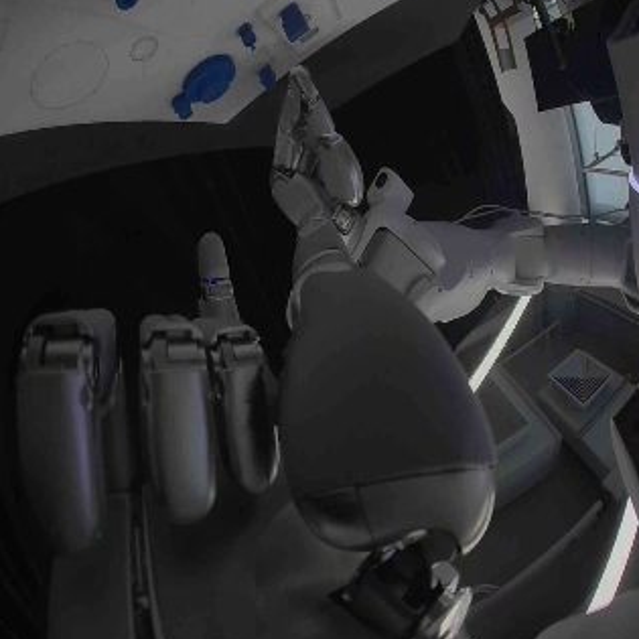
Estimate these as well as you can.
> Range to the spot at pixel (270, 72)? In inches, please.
11.5 inches
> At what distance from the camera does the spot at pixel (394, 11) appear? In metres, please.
0.294 metres
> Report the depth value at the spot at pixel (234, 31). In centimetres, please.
19.2 centimetres
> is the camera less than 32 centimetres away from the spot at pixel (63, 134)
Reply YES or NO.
YES
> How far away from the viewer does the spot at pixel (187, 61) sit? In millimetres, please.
192 millimetres
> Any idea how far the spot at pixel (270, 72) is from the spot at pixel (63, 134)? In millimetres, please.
255 millimetres
